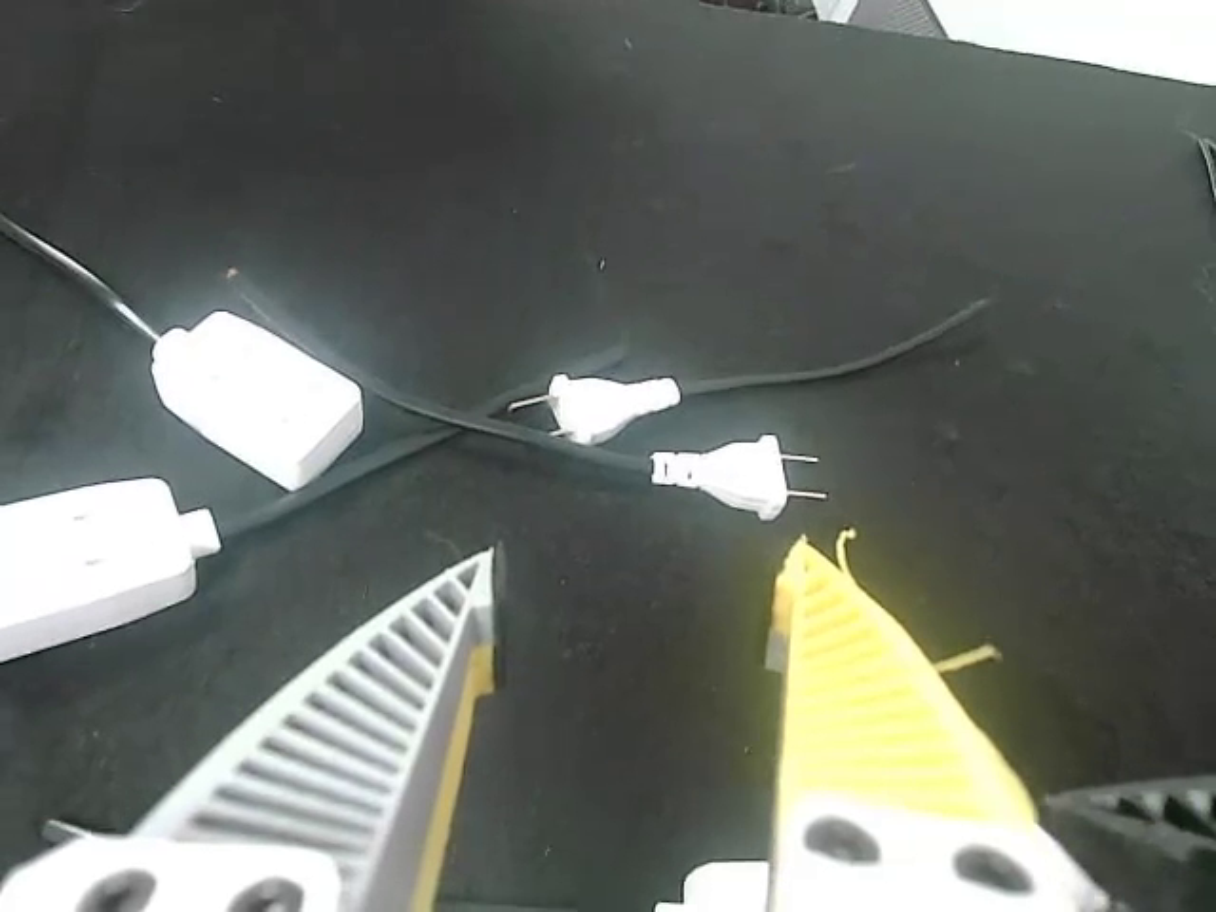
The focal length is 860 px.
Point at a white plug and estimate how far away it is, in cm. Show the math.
Location: (736, 474)
Endpoints: (731, 442), (742, 508)
Size in the image = √((742 - 731)² + (508 - 442)²) = 67 px
Actual size ≈ 1.9 cm
Distance = focal length × actual size / size in the image = 860 × 1.9 / 67 = 24.4 cm
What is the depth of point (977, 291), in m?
0.324
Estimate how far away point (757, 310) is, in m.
0.297
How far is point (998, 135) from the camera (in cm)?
38.0
